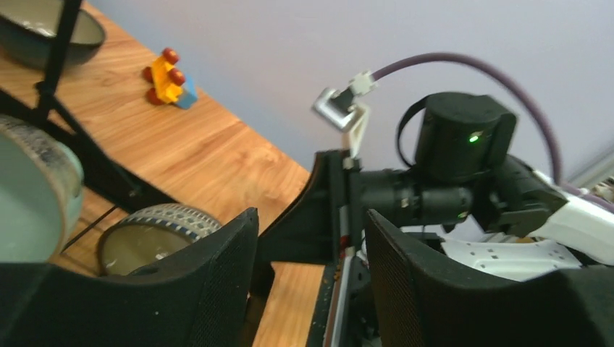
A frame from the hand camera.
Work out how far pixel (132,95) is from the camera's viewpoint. ~476 mm
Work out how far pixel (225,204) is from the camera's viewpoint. ~432 mm
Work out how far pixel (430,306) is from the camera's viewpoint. ~65 mm
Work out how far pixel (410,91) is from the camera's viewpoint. ~602 mm
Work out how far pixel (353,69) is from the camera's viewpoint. ~600 mm
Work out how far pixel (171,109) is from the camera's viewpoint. ~512 mm
